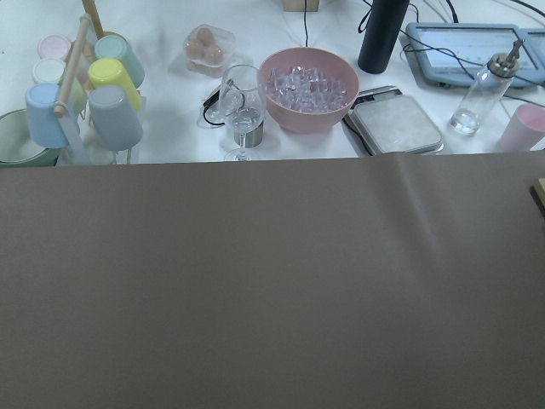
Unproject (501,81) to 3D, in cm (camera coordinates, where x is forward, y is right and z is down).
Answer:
(71.6, 41.4, -22.8)

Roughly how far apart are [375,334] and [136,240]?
33.1 cm

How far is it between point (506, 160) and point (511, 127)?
16.1 cm

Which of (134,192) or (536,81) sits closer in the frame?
(134,192)

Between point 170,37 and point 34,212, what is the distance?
22.96 inches

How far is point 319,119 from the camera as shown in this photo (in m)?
0.702

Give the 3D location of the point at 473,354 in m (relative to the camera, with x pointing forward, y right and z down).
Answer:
(0.480, 0.244, 0.179)

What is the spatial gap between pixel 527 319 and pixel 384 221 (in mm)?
219

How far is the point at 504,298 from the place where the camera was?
1.716 feet

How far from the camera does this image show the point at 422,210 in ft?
1.936

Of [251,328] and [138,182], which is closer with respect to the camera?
[251,328]

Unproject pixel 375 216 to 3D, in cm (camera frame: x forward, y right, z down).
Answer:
(58.0, 14.9, 1.3)

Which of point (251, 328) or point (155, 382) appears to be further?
point (251, 328)

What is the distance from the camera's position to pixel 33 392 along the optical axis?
1.384ft

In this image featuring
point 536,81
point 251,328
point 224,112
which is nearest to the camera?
point 251,328

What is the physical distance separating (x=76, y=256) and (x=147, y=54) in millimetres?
571

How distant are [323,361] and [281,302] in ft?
0.281

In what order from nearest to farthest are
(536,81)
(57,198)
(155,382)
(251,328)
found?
(155,382) < (251,328) < (57,198) < (536,81)

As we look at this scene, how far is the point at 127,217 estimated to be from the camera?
54.8cm

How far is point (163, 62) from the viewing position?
35.19 inches

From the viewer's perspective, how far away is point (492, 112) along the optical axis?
0.872 m

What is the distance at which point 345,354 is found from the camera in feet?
1.539

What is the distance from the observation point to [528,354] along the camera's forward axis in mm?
485
